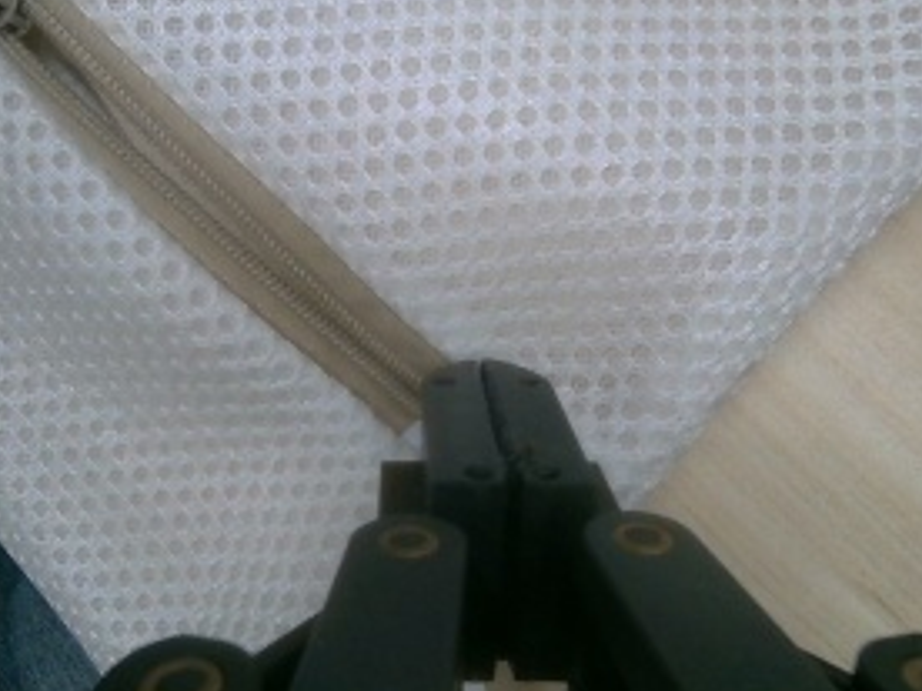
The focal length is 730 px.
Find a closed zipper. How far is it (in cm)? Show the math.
Location: (192, 181)
Edge pixels: (153, 214), (220, 144)
Size in the image = sqrt((220 - 153)**2 + (214 - 144)**2) = 97 px
Physical size ~ 1.5 cm
Distance = focal length * physical size / size in the image = 730 * 1.5 / 97 = 11.3 cm
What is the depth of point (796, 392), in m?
0.104
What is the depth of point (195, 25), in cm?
10.7
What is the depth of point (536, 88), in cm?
9.7
